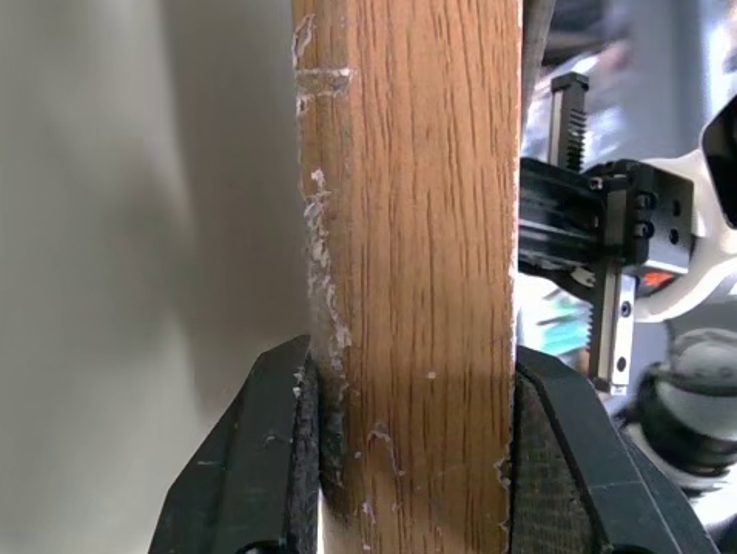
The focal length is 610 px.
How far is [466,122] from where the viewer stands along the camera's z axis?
0.249 feet

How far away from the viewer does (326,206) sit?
0.256 feet

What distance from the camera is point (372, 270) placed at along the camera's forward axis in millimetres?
76

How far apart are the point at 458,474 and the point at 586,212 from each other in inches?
6.44

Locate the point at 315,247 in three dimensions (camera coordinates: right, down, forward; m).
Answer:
(-0.007, -0.004, 0.080)

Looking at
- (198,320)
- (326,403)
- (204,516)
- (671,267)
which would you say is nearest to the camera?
(204,516)

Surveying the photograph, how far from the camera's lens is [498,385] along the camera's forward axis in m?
0.077

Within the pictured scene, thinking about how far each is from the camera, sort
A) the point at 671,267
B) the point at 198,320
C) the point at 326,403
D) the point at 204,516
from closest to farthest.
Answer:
1. the point at 204,516
2. the point at 326,403
3. the point at 198,320
4. the point at 671,267

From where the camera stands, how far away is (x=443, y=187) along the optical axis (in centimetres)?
7.6

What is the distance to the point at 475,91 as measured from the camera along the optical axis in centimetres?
7.6

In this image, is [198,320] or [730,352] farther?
[730,352]

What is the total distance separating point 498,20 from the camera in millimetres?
76

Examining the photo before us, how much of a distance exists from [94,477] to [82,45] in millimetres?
74

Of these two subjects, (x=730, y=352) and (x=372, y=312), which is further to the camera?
(x=730, y=352)

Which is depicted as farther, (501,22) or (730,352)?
(730,352)

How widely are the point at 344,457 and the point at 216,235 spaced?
0.236 feet

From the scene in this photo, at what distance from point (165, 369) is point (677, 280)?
0.190m

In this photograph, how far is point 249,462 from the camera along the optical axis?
0.212 feet

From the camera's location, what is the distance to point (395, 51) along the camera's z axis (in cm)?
7.5

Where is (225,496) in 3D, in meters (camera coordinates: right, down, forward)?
(-0.015, 0.023, 0.061)

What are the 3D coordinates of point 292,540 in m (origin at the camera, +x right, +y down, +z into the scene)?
(-0.008, 0.027, 0.059)

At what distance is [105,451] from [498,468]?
6.6 centimetres

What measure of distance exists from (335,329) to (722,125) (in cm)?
18.9
